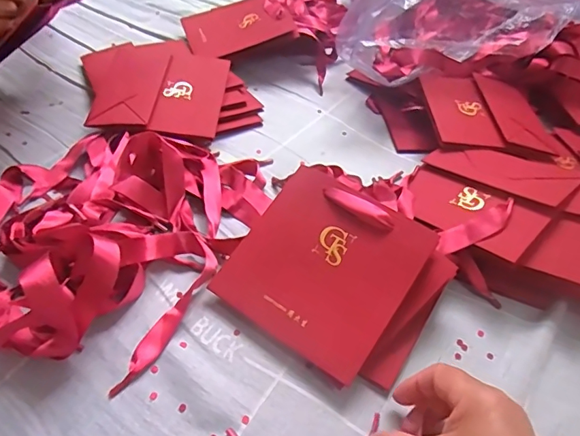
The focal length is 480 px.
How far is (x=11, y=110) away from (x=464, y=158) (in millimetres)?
523

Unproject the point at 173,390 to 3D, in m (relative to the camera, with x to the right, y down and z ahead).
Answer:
(-0.085, 0.125, 0.348)

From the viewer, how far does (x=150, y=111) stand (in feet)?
1.745

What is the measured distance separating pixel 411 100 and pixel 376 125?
2.35 inches

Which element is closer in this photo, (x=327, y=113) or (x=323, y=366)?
(x=323, y=366)

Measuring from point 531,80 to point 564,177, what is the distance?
8.71 inches

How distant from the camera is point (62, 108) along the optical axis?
0.577 meters

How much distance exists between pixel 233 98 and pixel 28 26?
0.728 feet

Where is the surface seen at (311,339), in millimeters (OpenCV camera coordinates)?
(16, 93, 366)

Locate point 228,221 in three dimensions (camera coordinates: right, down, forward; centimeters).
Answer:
(-6.0, 0.4, 46.8)

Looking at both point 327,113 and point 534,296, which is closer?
point 534,296

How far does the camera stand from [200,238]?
1.407 ft

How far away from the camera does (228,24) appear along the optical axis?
69.1 cm

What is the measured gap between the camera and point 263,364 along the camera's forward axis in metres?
0.369

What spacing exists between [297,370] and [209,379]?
0.219 ft

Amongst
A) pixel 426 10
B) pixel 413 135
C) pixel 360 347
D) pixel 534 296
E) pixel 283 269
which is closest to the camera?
pixel 360 347

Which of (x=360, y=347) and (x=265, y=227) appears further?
(x=265, y=227)

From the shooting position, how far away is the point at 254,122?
57.9cm

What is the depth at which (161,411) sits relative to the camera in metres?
0.339

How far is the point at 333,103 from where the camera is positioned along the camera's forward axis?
0.631 m

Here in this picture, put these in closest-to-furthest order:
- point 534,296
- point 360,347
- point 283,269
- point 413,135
point 360,347, point 283,269, point 534,296, point 413,135

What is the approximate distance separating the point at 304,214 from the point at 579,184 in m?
0.271

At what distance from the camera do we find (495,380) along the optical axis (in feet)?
1.229
